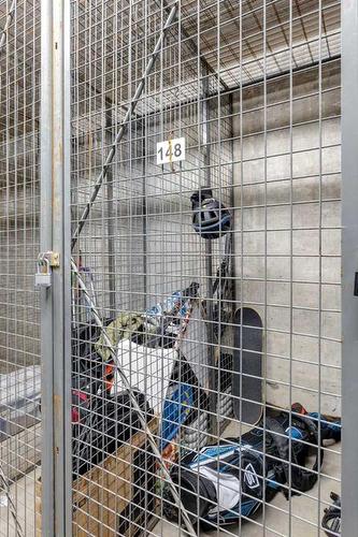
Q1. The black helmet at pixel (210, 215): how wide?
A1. Best guess: 0.20 m.

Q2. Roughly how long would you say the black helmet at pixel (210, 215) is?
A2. around 0.29 m

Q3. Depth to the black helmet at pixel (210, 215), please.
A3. The depth is 2.20 m.

